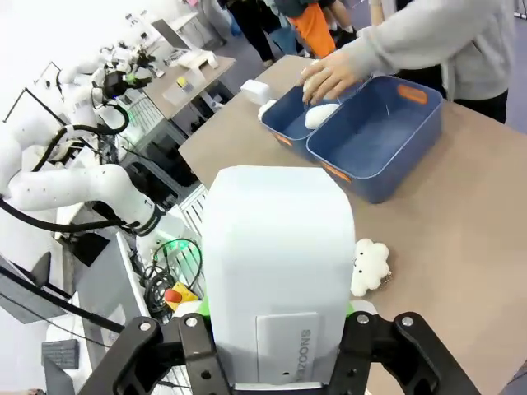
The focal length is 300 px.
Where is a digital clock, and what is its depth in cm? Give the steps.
Location: (280, 248)
Opposite edges: (205, 278), (350, 278)
Size in the image = 350 - 205 = 145 px
Real size ~ 4.7 cm
Depth = focal length * real size / size in the image = 300 * 4.7 / 145 = 9.7 cm
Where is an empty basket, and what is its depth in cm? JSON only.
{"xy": [387, 185], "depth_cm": 53.1}
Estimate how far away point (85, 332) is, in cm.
98.0
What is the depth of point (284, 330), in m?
0.097
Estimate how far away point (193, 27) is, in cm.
421.6
